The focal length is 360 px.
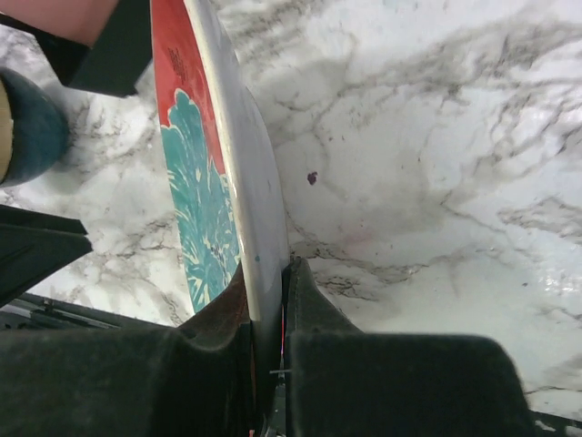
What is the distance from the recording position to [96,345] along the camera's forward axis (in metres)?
0.033

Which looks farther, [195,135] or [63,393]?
[195,135]

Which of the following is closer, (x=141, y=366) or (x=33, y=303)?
(x=141, y=366)

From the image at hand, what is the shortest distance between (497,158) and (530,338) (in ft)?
0.344

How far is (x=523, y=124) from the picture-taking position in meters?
0.193

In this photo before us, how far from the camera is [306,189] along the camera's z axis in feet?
0.855

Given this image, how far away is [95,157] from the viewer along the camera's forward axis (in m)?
0.374

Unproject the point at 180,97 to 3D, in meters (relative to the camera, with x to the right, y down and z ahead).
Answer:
(-0.068, -0.073, 0.211)

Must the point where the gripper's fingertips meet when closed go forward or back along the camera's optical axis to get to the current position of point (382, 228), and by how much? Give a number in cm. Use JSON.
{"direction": "forward", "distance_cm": 8.8}

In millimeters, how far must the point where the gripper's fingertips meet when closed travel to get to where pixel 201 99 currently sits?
101

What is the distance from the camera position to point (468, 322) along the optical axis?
218 mm

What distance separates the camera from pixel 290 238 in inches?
10.69

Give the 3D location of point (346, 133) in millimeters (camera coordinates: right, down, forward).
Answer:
(35, -59, 242)

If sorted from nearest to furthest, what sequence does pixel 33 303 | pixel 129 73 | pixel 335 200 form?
pixel 335 200 < pixel 129 73 < pixel 33 303

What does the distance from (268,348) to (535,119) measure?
18.9 cm

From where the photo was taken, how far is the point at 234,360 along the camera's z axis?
0.205ft

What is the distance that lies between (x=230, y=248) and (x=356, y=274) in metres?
0.101

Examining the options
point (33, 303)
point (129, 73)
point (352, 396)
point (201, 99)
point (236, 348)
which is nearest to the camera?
point (352, 396)

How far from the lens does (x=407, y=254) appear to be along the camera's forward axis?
231 millimetres

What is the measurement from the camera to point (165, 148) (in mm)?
255

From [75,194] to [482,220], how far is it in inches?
16.01

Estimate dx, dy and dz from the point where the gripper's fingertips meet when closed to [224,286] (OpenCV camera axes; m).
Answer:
(-0.036, 0.020, 0.065)

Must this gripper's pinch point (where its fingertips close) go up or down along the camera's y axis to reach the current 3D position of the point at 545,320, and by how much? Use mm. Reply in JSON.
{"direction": "down", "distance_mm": 36}

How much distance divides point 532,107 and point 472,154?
3.7cm

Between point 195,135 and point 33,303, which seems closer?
point 195,135

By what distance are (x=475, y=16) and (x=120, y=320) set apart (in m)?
0.414

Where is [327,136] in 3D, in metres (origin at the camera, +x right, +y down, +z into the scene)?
(0.024, -0.059, 0.249)
